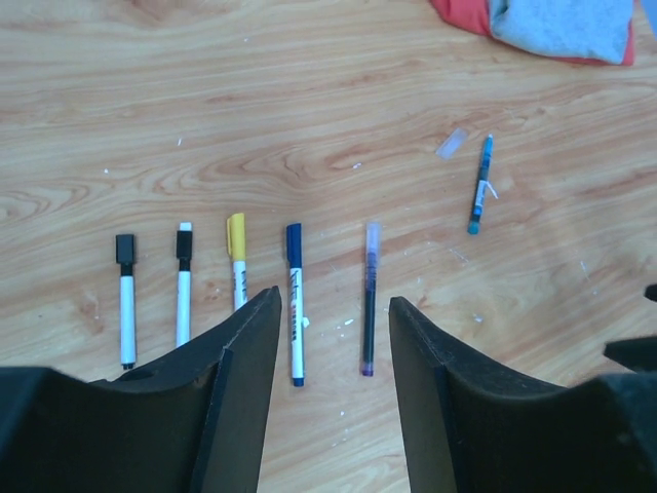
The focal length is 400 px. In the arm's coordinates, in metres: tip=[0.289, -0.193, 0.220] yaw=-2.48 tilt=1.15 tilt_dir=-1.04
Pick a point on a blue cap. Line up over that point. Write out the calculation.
Blue cap: pixel (293, 230)
Spot straight below the gripper: (266, 329)
Error right in the picture ≈ 0.016 m
Error up in the picture ≈ 0.085 m
Picture right, in the arm's axes = (cos(yaw), sin(yaw)) = (cos(-2.48), sin(-2.48)) = (-0.789, -0.614)
Picture up, in the arm's axes = (-sin(yaw), cos(yaw)) = (0.614, -0.789)
Move = error right · picture right + error up · picture up = 0.016 · (-0.789, -0.614) + 0.085 · (0.614, -0.789) = (0.040, -0.077) m
Target = tip + move = (0.289, -0.193) + (0.040, -0.077) = (0.329, -0.270) m
Length of the move = √(0.040² + (-0.077)²) = 0.087 m
Lined up before the move (within 0.02 m)? 0.087 ≥ 0.02, so no
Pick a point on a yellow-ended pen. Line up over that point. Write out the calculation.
Yellow-ended pen: pixel (236, 233)
Spot straight below the gripper: (266, 329)
Error right in the picture ≈ -0.032 m
Error up in the picture ≈ 0.078 m
Picture right, in the arm's axes = (cos(yaw), sin(yaw)) = (cos(-2.48), sin(-2.48)) = (-0.789, -0.614)
Picture up, in the arm's axes = (-sin(yaw), cos(yaw)) = (0.614, -0.789)
Move = error right · picture right + error up · picture up = -0.032 · (-0.789, -0.614) + 0.078 · (0.614, -0.789) = (0.073, -0.042) m
Target = tip + move = (0.289, -0.193) + (0.073, -0.042) = (0.362, -0.235) m
Length of the move = √(0.073² + (-0.042)²) = 0.084 m
Lined up before the move (within 0.02 m)? 0.084 ≥ 0.02, so no
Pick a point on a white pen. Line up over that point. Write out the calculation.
White pen: pixel (183, 238)
Spot straight below the gripper: (266, 329)
Error right in the picture ≈ -0.074 m
Error up in the picture ≈ 0.068 m
Picture right, in the arm's axes = (cos(yaw), sin(yaw)) = (cos(-2.48), sin(-2.48)) = (-0.789, -0.614)
Picture up, in the arm's axes = (-sin(yaw), cos(yaw)) = (0.614, -0.789)
Move = error right · picture right + error up · picture up = -0.074 · (-0.789, -0.614) + 0.068 · (0.614, -0.789) = (0.100, -0.008) m
Target = tip + move = (0.289, -0.193) + (0.100, -0.008) = (0.389, -0.201) m
Length of the move = √(0.100² + (-0.008)²) = 0.100 m
Lined up before the move (within 0.02 m)? 0.100 ≥ 0.02, so no
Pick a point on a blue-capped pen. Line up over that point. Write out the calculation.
Blue-capped pen: pixel (482, 184)
Spot straight below the gripper: (266, 329)
Error right in the picture ≈ 0.217 m
Error up in the picture ≈ 0.158 m
Picture right, in the arm's axes = (cos(yaw), sin(yaw)) = (cos(-2.48), sin(-2.48)) = (-0.789, -0.614)
Picture up, in the arm's axes = (-sin(yaw), cos(yaw)) = (0.614, -0.789)
Move = error right · picture right + error up · picture up = 0.217 · (-0.789, -0.614) + 0.158 · (0.614, -0.789) = (-0.074, -0.258) m
Target = tip + move = (0.289, -0.193) + (-0.074, -0.258) = (0.215, -0.451) m
Length of the move = √((-0.074)² + (-0.258)²) = 0.268 m
Lined up before the move (within 0.02 m)? 0.268 ≥ 0.02, so no
